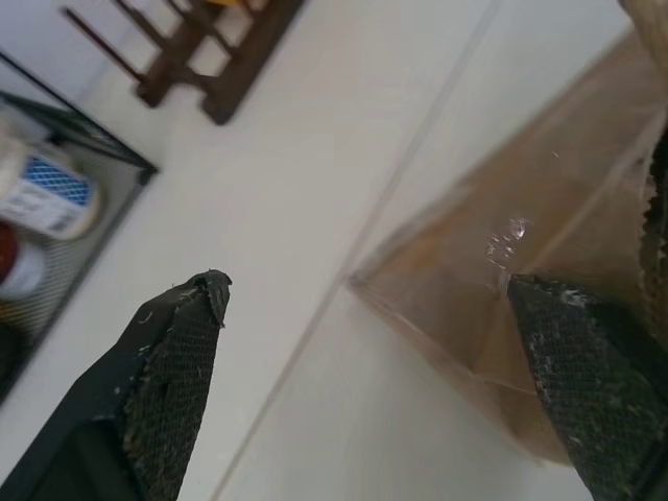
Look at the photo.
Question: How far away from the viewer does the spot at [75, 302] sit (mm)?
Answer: 330 millimeters.

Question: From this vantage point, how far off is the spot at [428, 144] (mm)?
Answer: 237 millimeters.

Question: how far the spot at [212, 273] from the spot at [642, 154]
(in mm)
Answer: 93 millimeters.

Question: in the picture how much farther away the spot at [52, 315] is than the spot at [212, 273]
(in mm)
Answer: 234 millimeters.

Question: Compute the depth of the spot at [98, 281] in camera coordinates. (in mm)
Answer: 328 millimeters.

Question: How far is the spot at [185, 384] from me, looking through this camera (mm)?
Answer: 75 millimeters.

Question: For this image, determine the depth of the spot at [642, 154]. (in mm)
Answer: 78 millimeters.

